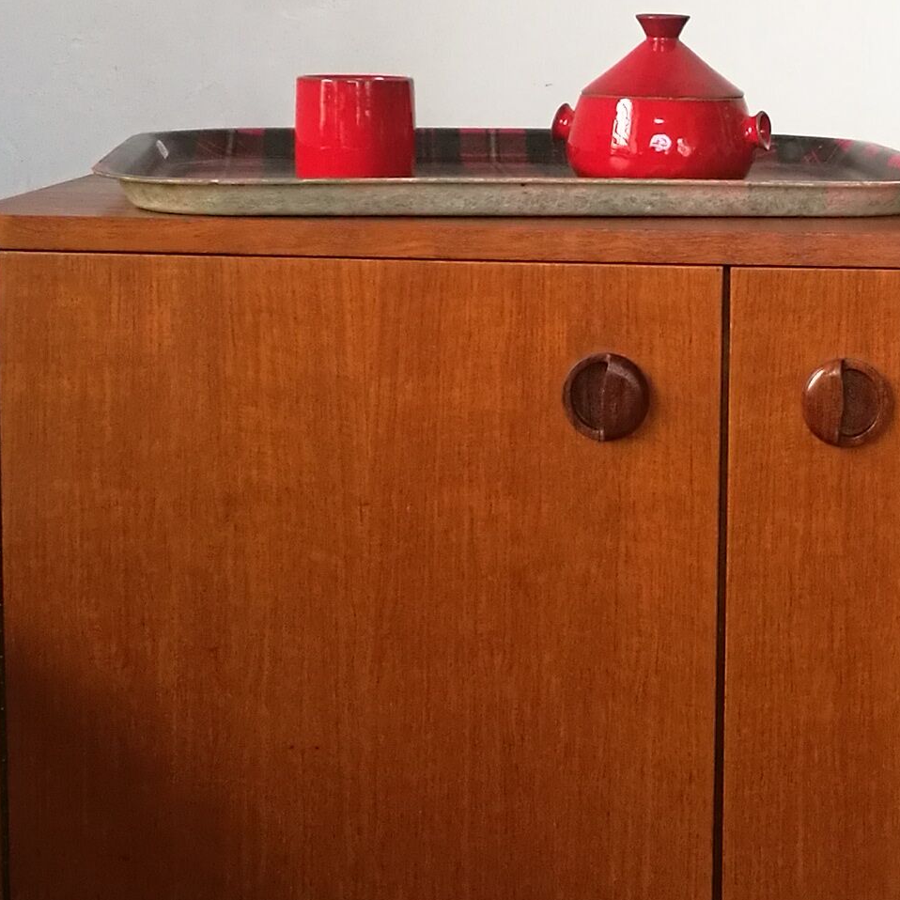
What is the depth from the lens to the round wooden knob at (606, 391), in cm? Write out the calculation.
Opposite edges: (606, 351), (606, 442)
Actual size parallel to the image plane ≈ 5.1 cm
Size in the image = 442 − 351 = 91 px
Focal length ≈ 2390 px
Depth = focal length × actual size / size in the image = 2390 × 5.1 / 91 = 133.9 cm
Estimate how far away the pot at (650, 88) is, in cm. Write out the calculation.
Opposite edges: (552, 122), (770, 122)
Actual size parallel to the image plane ≈ 14.2 cm
Size in the image = 770 − 552 = 218 px
Depth = focal length × actual size / size in the image = 2390 × 14.2 / 218 = 155.7 cm
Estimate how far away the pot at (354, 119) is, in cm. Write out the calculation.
Opposite edges: (294, 125), (414, 125)
Actual size parallel to the image plane ≈ 7.6 cm
Size in the image = 414 − 294 = 120 px
Depth = focal length × actual size / size in the image = 2390 × 7.6 / 120 = 151.4 cm
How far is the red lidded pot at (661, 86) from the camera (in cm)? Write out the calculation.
Opposite edges: (552, 123), (771, 123)
Actual size parallel to the image plane ≈ 14.3 cm
Size in the image = 771 − 552 = 219 px
Depth = focal length × actual size / size in the image = 2390 × 14.3 / 219 = 156.1 cm
